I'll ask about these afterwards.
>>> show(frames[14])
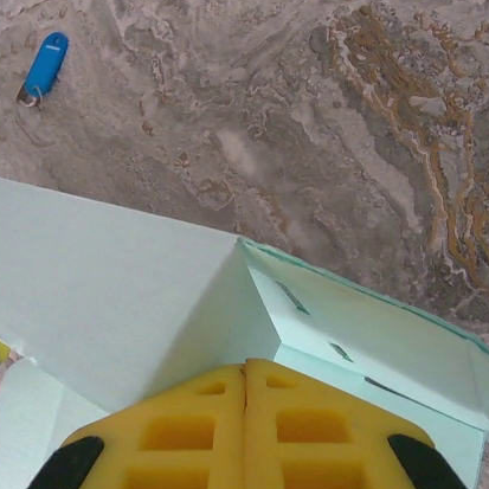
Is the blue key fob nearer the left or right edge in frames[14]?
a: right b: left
b: left
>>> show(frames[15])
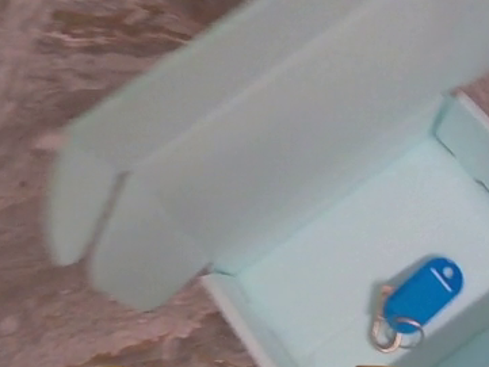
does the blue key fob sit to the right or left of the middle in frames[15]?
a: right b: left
a: right
